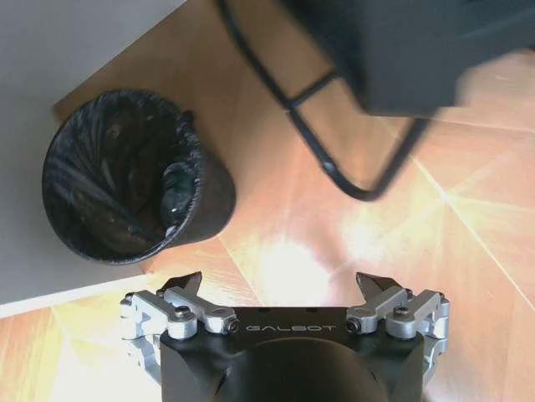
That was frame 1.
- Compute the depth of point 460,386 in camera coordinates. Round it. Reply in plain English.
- It's about 62 cm away.
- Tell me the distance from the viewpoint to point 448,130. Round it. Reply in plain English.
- Close to 66 cm.
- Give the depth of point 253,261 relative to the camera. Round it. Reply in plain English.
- Somewhere near 71 cm.
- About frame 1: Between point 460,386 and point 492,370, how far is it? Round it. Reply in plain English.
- Just about 6 cm.
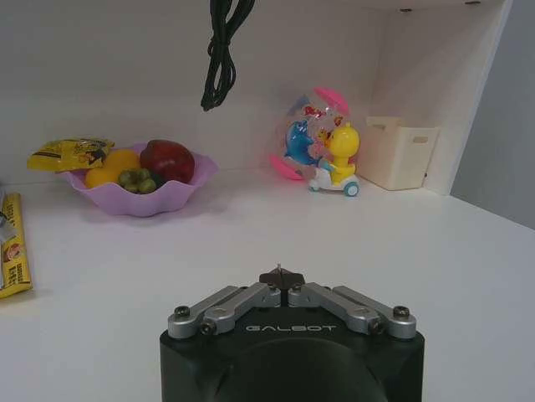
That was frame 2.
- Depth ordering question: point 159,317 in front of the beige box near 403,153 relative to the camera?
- yes
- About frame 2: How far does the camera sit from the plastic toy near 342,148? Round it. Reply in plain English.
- Estimated at 55 cm.
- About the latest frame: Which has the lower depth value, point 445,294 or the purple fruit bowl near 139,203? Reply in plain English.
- That's point 445,294.
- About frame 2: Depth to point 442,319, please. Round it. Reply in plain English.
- I'd say 30 cm.
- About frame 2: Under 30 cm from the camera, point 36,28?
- no
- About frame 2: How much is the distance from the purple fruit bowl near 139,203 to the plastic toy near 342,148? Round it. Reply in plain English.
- It comes to 33 cm.
